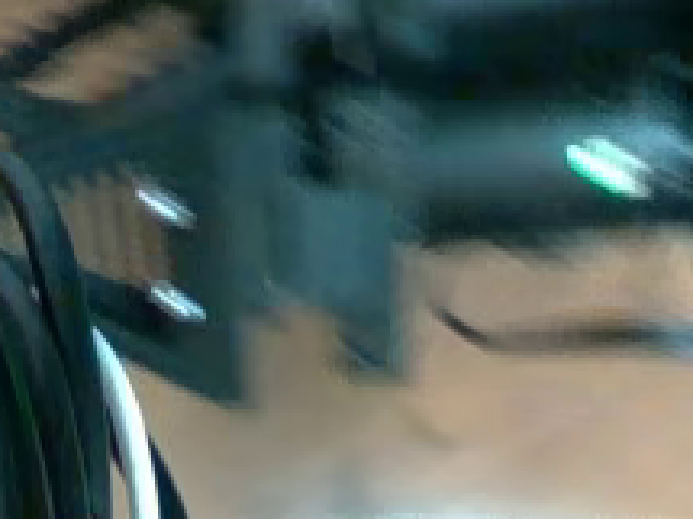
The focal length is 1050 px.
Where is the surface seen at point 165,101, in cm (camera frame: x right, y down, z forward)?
(-3.1, -2.7, 17.8)

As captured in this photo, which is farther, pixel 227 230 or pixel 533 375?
pixel 533 375

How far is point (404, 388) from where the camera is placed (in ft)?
2.047

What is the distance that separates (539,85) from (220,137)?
68 mm

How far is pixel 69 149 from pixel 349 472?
1.370 ft

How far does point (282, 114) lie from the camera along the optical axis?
0.179 metres

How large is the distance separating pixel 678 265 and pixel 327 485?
1.615ft

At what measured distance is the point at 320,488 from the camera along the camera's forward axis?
21.74 inches

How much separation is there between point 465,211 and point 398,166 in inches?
0.84

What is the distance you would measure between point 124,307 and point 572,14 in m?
0.101

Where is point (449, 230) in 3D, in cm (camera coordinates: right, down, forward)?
(1.8, -0.6, 21.0)

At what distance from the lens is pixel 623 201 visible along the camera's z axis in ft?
0.691

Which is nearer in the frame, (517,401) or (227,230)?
(227,230)

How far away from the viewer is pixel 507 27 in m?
0.212

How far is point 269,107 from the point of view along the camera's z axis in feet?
0.583

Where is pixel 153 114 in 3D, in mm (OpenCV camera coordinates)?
(-33, -25, 176)

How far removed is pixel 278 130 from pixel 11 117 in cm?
10.2

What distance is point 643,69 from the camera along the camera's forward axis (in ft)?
0.685

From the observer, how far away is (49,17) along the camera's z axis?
17.89 inches

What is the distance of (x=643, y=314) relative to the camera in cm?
88.3
